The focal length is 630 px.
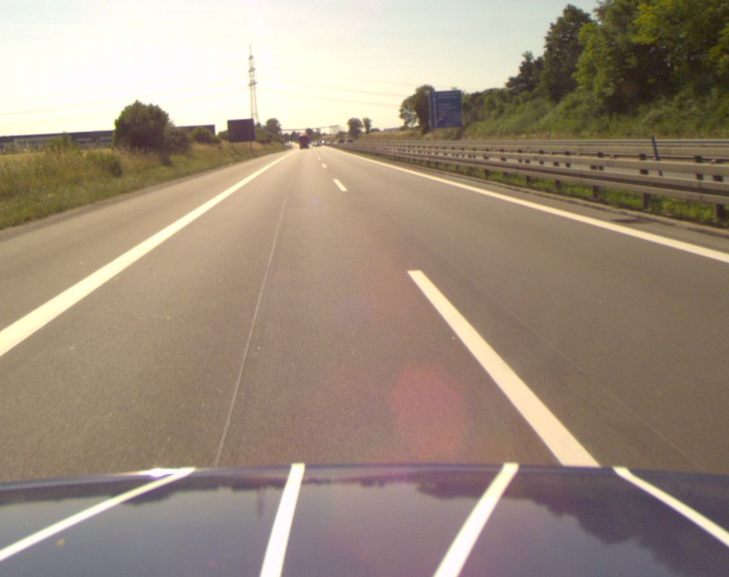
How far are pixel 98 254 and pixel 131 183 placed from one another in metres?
17.9

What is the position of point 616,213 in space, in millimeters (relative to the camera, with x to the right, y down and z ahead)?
(4651, -1504, 12355)

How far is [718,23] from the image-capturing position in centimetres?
4301

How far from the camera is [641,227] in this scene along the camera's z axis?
11.3 meters

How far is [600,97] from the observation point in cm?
5215

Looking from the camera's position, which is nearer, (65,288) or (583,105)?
(65,288)

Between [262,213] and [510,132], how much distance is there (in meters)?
61.6

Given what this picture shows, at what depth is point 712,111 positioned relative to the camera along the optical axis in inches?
1529

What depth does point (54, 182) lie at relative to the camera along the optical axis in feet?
66.9

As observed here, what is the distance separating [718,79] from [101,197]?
3824cm

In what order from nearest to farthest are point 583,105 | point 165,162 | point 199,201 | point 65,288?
point 65,288
point 199,201
point 165,162
point 583,105

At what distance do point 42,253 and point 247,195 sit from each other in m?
9.93

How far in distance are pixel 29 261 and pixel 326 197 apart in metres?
9.75

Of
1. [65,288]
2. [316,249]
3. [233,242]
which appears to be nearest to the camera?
[65,288]

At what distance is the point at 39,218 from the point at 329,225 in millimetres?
7540

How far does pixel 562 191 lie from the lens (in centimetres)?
1549

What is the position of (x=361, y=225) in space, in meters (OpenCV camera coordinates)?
(-0.12, -1.25, 12.14)

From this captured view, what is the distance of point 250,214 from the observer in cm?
1439

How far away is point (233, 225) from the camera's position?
1254cm

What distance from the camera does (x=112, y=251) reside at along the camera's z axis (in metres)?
9.69

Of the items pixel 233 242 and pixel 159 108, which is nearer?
pixel 233 242

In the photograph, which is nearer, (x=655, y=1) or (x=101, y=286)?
(x=101, y=286)

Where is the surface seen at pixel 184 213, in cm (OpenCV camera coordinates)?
(-438, -179, 1468)
